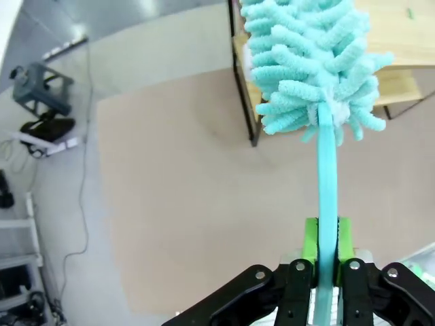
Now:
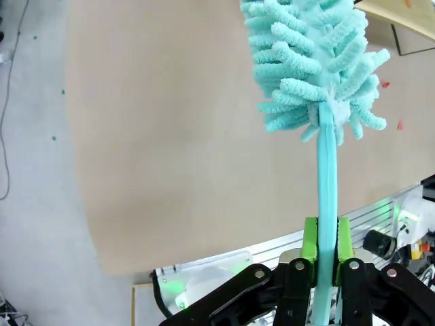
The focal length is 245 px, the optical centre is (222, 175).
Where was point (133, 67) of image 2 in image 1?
[123, 189]
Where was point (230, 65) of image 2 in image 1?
[192, 176]
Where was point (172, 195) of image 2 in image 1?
[155, 272]
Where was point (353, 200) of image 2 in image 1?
hidden
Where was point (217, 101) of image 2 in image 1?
[183, 206]
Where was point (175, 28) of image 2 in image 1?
[149, 155]
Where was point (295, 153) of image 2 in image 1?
[259, 237]
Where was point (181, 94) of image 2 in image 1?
[156, 204]
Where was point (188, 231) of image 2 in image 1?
[167, 296]
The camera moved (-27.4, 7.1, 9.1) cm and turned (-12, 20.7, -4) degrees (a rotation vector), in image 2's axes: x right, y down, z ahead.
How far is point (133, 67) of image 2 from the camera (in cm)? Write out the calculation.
In image 1: (123, 189)
Lens distortion: too large to triangulate
Depth ≈ 33.5 cm
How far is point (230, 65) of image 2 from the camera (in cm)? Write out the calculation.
In image 1: (192, 176)
Lens distortion: too large to triangulate
Depth ≈ 40.5 cm
